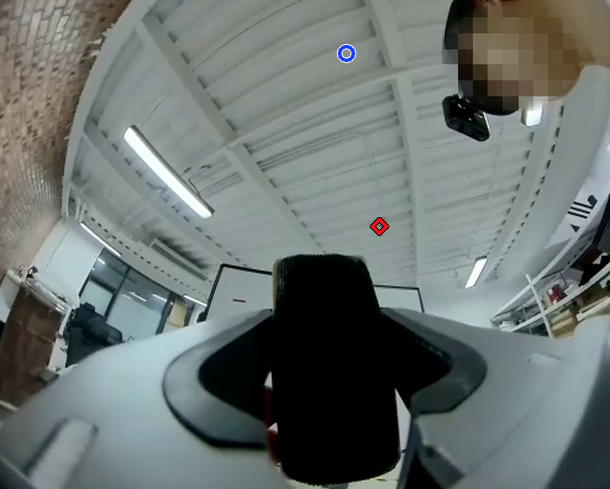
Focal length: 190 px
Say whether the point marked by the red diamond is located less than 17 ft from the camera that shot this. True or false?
True
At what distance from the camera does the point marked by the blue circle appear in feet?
Approx. 3.0 ft
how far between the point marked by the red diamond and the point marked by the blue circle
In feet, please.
Approx. 6.5 ft
